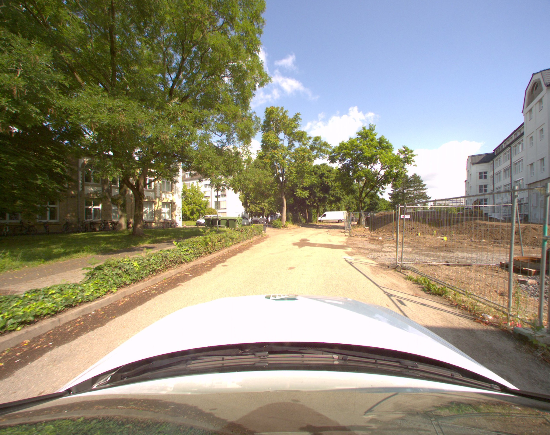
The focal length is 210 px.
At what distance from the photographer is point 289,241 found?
45.7 ft

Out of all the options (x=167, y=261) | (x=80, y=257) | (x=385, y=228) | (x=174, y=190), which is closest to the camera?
(x=167, y=261)

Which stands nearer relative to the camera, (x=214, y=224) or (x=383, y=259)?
(x=383, y=259)

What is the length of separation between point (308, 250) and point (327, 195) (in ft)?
86.2

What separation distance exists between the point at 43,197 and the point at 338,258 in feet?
45.9

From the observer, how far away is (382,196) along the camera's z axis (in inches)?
1064

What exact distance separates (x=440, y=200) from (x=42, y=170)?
591 inches

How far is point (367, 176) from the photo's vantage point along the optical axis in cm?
2216

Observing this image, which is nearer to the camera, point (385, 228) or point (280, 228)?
point (385, 228)

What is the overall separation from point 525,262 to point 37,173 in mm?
18280

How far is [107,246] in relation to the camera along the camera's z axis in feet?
31.3

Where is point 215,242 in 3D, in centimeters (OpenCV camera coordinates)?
(-250, 103, 814)

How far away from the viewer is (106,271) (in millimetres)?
5384

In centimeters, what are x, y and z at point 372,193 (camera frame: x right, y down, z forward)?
(1251, -302, 2743)

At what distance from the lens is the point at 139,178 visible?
20.9 ft

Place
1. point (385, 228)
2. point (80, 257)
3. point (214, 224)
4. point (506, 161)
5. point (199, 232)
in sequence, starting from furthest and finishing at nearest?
point (506, 161)
point (214, 224)
point (385, 228)
point (199, 232)
point (80, 257)

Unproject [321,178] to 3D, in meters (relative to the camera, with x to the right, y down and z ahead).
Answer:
(7.22, -6.23, 34.81)

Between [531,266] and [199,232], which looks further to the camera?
[199,232]

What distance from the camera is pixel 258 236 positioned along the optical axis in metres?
15.2

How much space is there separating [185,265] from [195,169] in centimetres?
371

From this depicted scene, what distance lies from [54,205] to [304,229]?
22410mm

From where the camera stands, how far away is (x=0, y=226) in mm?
11486

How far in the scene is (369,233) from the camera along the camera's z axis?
1960cm
